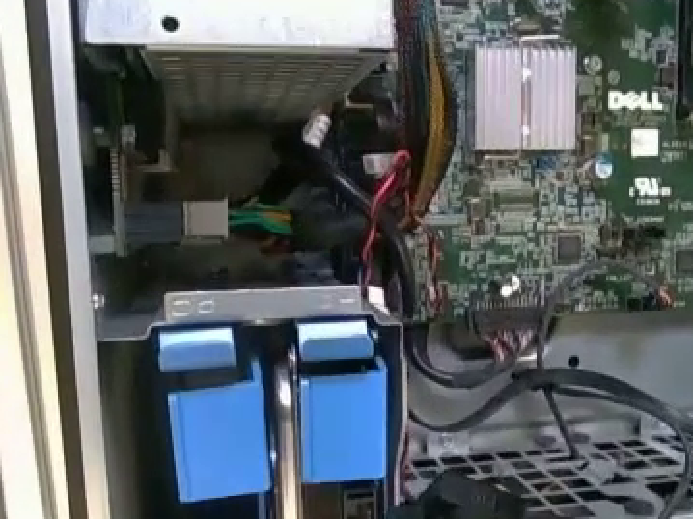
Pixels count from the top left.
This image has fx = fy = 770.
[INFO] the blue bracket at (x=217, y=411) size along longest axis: 4.0 centimetres
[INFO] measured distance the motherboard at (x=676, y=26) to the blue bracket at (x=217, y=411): 27.2 centimetres
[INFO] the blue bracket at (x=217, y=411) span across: 2.1 centimetres
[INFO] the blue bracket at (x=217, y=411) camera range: 17.3 centimetres
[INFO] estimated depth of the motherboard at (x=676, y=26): 33.0 centimetres
